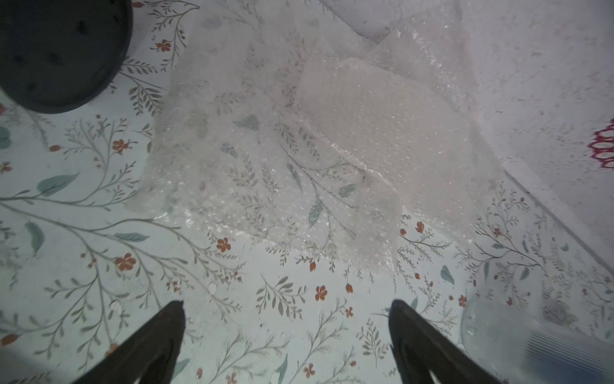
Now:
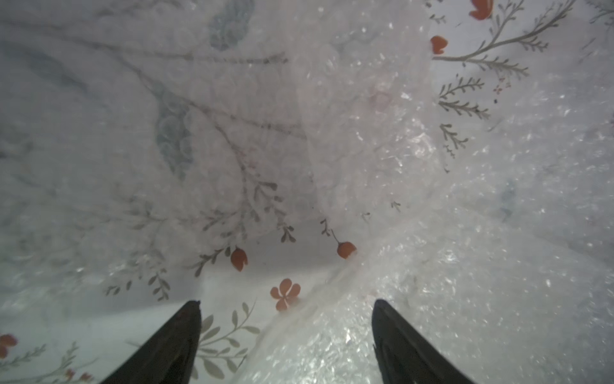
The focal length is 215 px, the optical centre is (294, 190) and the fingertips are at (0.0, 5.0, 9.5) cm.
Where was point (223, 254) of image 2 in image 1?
[311, 261]
